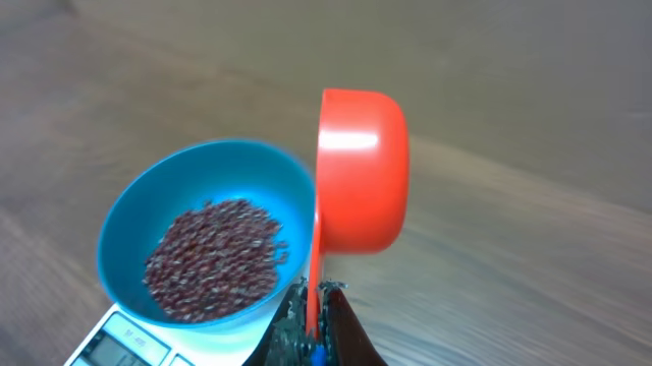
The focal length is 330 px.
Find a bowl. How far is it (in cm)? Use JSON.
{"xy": [218, 171], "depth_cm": 32.3}
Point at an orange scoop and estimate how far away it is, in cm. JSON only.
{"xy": [363, 150], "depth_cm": 9.7}
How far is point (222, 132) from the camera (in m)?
0.478
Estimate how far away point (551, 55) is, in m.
0.318
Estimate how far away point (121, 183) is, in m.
0.418
